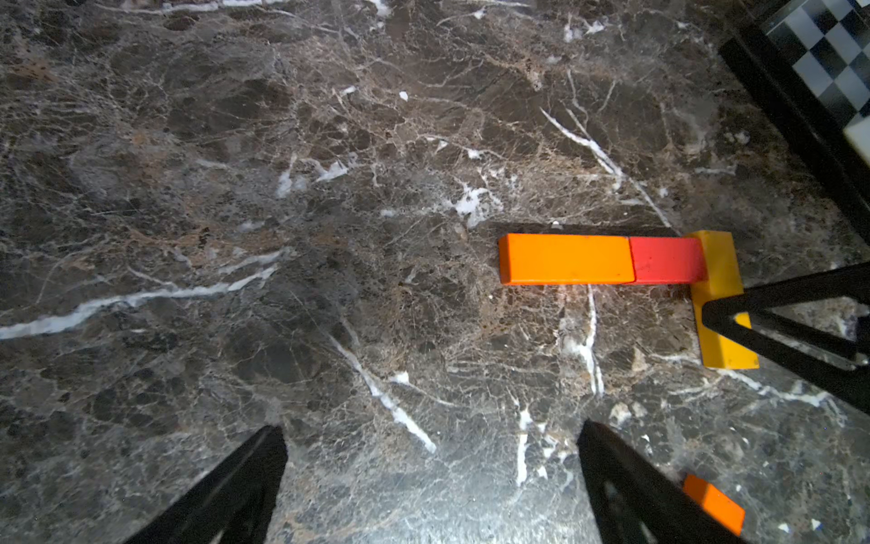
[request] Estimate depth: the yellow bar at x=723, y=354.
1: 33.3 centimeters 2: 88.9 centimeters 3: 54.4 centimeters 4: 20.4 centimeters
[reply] 4: 20.4 centimeters
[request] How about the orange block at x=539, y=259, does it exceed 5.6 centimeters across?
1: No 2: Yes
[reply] 1: No
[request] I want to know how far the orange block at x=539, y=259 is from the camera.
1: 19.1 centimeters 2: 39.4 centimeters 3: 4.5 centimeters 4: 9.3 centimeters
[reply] 1: 19.1 centimeters
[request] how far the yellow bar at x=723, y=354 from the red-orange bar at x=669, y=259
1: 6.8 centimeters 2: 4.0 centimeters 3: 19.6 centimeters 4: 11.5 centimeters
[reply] 1: 6.8 centimeters
